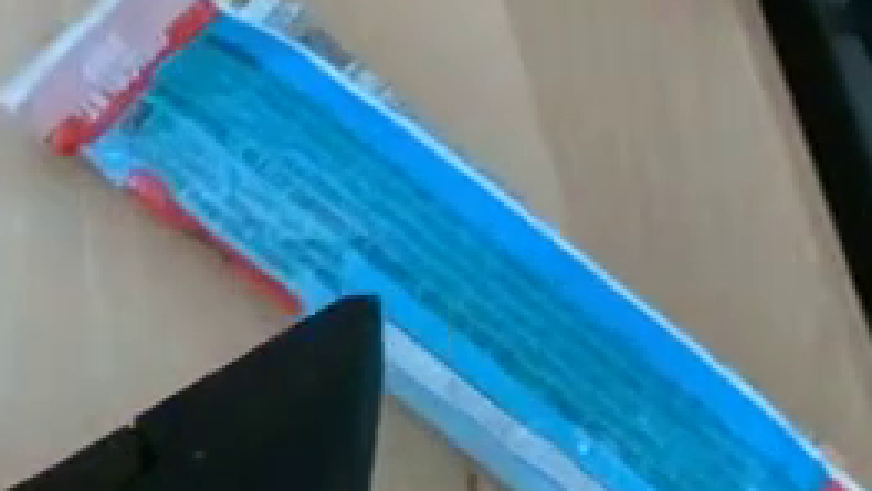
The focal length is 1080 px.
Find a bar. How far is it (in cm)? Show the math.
Pixel: (432, 336)
Edges: (392, 393), (538, 221)
Apparent size = √((538 - 392)² + (393 - 221)²) = 226 px
Actual size ≈ 3.3 cm
Depth = focal length · actual size / apparent size = 1080 · 3.3 / 226 = 15.8 cm
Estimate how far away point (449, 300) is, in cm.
15.5
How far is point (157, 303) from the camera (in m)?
0.163
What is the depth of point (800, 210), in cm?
19.9
